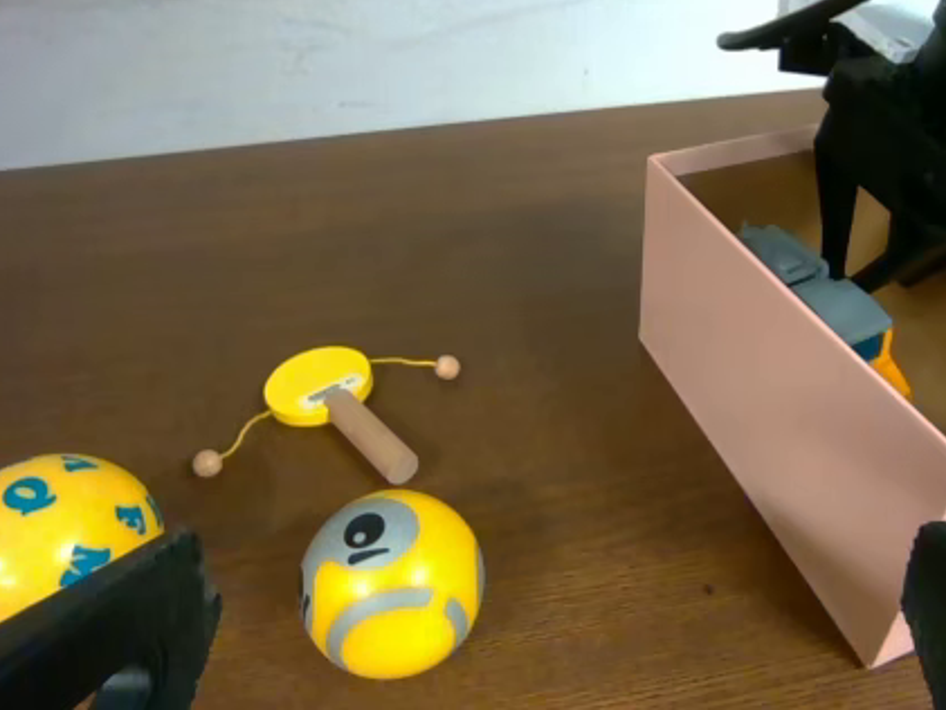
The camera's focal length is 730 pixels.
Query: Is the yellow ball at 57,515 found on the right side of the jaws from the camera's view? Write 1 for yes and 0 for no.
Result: 0
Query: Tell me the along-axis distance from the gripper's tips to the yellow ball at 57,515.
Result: 10.1 cm.
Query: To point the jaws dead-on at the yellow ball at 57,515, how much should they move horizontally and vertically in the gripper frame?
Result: 15.7 cm to the left / 8.4 cm down.
